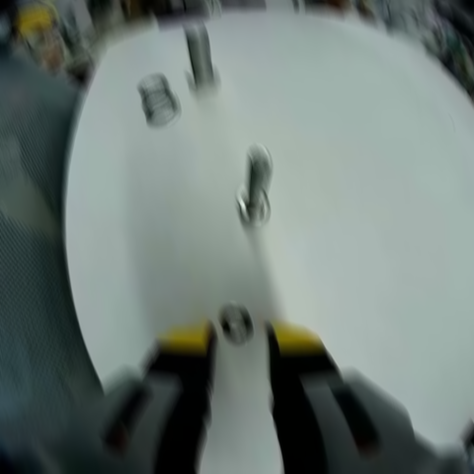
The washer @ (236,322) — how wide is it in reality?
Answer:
~2.0 cm
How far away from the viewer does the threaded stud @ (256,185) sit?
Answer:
~10.1 cm
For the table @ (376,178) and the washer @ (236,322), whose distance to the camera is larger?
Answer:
the table
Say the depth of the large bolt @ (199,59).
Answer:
~14.2 cm
